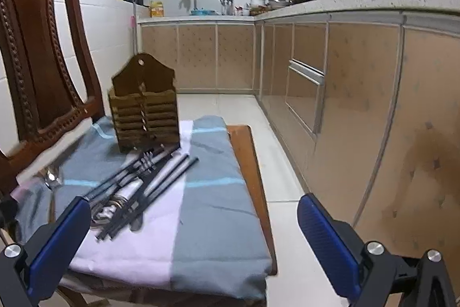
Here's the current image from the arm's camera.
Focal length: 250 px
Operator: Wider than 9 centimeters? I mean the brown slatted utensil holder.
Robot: yes
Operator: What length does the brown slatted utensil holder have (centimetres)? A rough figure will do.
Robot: about 20 centimeters
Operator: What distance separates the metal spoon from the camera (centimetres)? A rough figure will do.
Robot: about 41 centimeters
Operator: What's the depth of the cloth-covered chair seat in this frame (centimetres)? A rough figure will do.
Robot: about 30 centimeters
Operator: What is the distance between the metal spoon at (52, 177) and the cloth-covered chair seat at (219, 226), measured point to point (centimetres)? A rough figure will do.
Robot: about 33 centimeters
